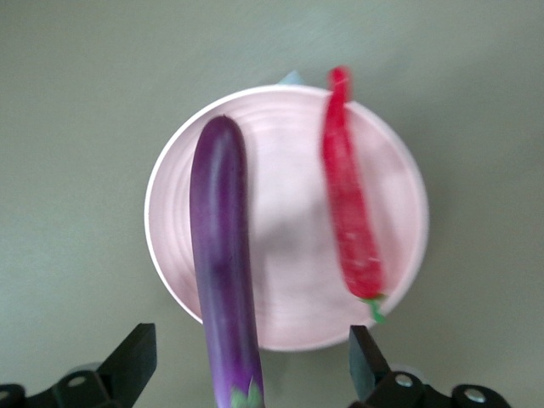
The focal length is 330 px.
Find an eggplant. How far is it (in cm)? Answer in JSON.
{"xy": [223, 255], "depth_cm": 22.2}
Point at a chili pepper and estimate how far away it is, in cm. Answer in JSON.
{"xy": [348, 221], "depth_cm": 22.9}
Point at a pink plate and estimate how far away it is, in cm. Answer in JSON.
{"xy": [289, 280], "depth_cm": 27.1}
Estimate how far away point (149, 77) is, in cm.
23.7
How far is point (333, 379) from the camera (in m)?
0.304
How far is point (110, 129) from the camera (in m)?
0.250
